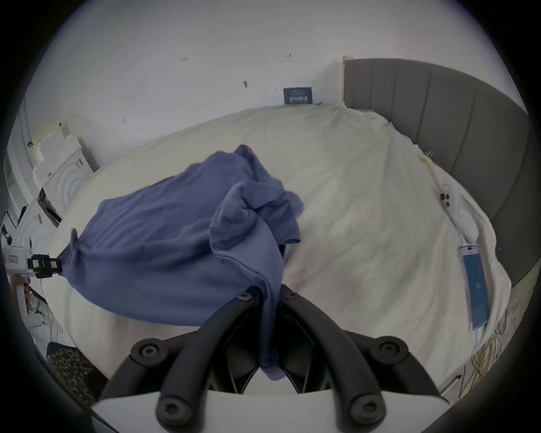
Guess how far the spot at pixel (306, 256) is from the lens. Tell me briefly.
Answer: The depth is 197 millimeters.
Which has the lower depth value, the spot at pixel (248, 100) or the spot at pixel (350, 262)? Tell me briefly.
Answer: It's the spot at pixel (350, 262).
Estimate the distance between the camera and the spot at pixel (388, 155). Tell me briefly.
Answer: Estimated at 297 millimeters.
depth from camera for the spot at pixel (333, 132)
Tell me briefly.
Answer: About 408 millimeters from the camera.
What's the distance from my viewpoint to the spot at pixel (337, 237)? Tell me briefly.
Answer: It's 206 millimeters away.
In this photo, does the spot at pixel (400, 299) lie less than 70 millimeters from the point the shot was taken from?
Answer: no
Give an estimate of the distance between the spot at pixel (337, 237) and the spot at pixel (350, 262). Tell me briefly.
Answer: About 40 millimeters.
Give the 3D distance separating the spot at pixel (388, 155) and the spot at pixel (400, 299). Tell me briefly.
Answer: Around 321 millimeters.
